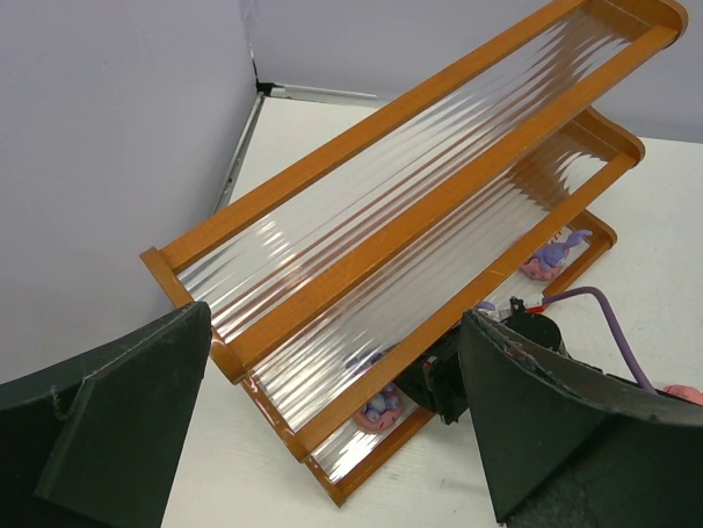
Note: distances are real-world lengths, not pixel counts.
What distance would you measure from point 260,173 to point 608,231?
0.503 meters

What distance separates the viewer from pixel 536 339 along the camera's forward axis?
341mm

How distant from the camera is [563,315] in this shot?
59.1 centimetres

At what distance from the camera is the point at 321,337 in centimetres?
57.3

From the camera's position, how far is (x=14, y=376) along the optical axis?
37.0 cm

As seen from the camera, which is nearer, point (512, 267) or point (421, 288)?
point (512, 267)

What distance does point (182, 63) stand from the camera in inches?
21.73

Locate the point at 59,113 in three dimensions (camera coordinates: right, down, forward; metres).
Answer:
(-0.241, -0.124, 0.370)

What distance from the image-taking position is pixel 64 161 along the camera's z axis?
1.262 feet

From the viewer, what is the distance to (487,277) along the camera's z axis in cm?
44.2

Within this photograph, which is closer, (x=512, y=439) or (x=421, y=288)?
(x=512, y=439)

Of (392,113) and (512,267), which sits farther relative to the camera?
(512,267)

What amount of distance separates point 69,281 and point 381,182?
30.2cm

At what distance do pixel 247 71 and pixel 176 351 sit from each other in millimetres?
743

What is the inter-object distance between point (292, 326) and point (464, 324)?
153mm

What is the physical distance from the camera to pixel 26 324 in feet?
1.222

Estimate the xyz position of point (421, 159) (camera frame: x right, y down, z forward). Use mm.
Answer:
(54, -80, 349)

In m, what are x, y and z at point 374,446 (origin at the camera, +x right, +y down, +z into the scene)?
(0.025, 0.204, 0.510)

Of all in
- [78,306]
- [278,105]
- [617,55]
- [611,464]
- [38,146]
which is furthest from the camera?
[278,105]

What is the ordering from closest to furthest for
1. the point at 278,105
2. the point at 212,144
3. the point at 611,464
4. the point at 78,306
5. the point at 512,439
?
the point at 611,464 < the point at 512,439 < the point at 78,306 < the point at 212,144 < the point at 278,105

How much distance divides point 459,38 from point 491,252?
324 millimetres

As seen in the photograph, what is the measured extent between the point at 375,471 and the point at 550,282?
0.330 meters

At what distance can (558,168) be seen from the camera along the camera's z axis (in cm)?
59.7
